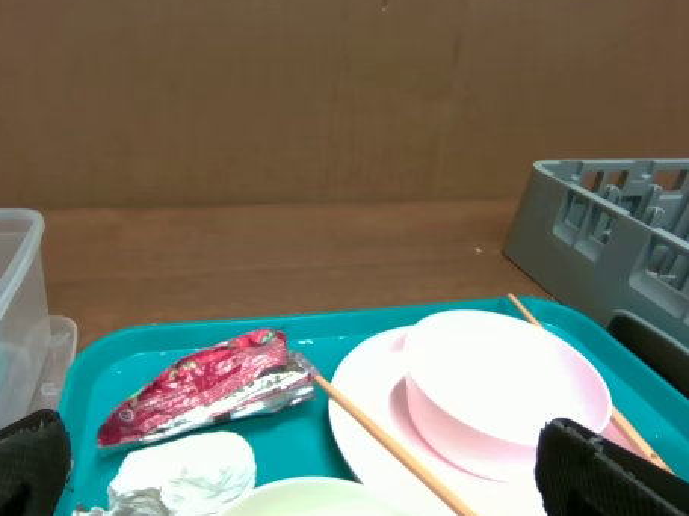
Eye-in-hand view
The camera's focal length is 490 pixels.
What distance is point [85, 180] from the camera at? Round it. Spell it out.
Fifty-five centimetres.
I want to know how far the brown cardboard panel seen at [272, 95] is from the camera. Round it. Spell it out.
Fifty-six centimetres.
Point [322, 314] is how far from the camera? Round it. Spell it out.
Forty centimetres.
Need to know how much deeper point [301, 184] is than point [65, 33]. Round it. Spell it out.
Fifteen centimetres.
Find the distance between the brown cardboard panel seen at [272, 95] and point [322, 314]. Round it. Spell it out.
Twenty-nine centimetres.
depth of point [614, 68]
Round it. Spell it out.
Sixty-seven centimetres.
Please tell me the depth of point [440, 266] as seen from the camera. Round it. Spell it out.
Fifty-three centimetres.
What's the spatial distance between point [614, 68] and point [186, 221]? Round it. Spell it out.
Fifty-eight centimetres.
